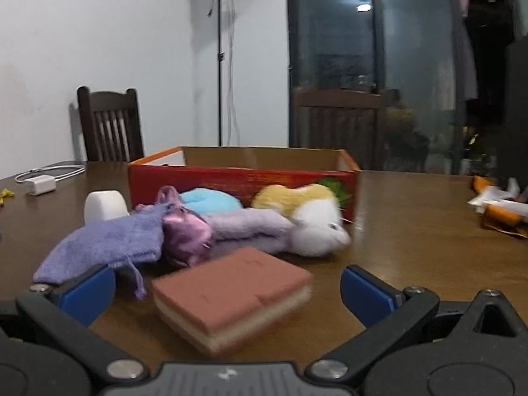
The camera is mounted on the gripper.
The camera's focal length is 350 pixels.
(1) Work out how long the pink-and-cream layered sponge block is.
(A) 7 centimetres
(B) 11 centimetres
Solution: B
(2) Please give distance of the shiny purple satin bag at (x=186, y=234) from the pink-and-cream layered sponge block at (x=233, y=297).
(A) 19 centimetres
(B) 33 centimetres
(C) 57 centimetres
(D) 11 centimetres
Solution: D
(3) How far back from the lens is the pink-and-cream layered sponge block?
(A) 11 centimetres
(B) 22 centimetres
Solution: B
